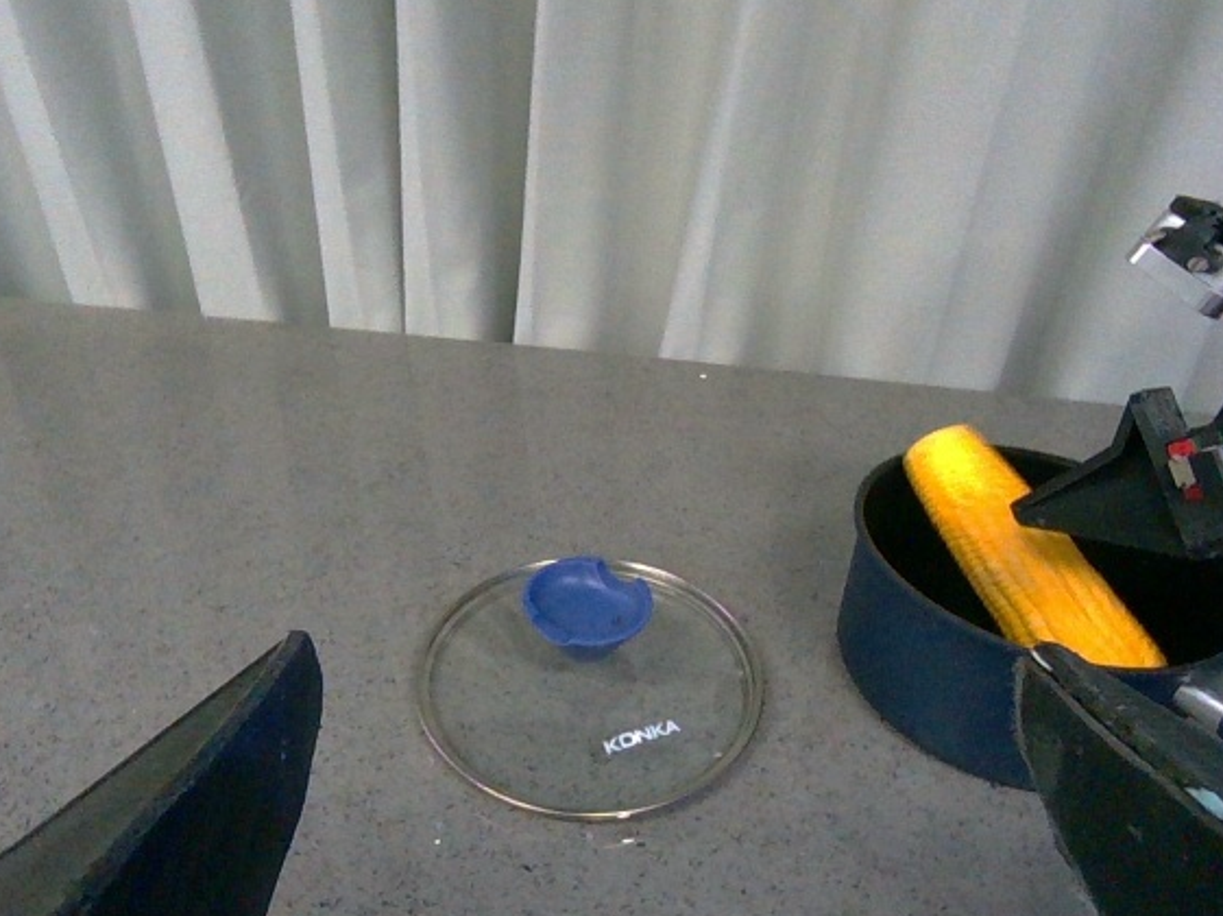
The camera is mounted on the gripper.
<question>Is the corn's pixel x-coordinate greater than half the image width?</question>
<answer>Yes.</answer>
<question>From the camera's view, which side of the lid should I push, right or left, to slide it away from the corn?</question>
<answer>Right.</answer>
